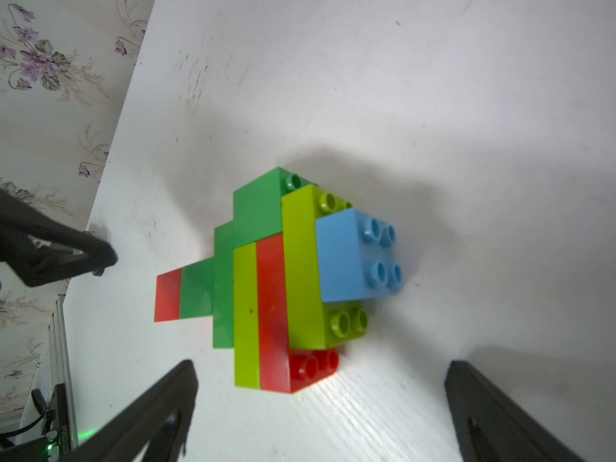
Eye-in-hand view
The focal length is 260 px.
Is it more than 200 millimeters from the camera to point (x=402, y=147)? Reply YES or NO.
NO
Camera-to-point (x=335, y=359) range?
Roughly 118 millimeters from the viewpoint.
the camera and point (x=322, y=318) more than 38 millimeters apart? Reply YES or NO.
YES
What's the depth of point (x=372, y=279) in this frame?
88 millimeters.
Is point (x=282, y=447) nearer than 200 millimeters to the camera or not? Reply YES or NO.
YES
camera to point (x=49, y=312) distance pls
About 585 millimeters from the camera.
